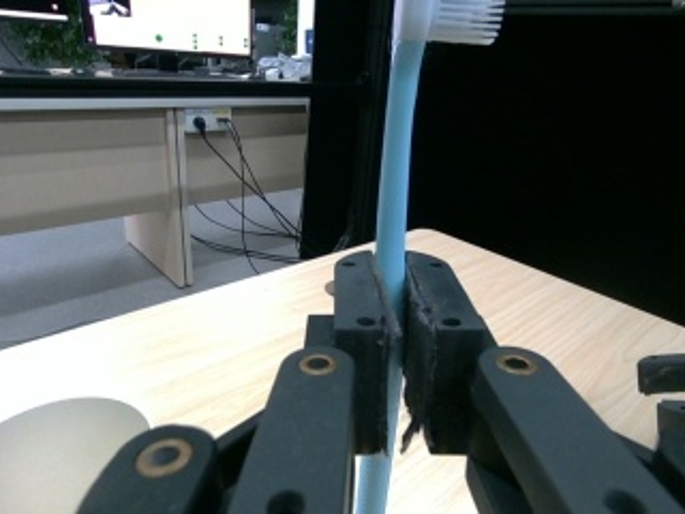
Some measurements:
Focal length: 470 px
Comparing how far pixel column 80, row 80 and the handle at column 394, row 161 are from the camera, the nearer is the handle at column 394, row 161.
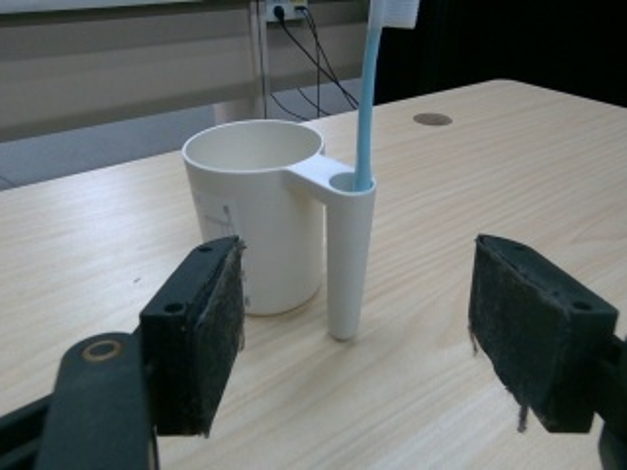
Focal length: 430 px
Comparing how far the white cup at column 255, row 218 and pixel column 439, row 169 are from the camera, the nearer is the white cup at column 255, row 218.
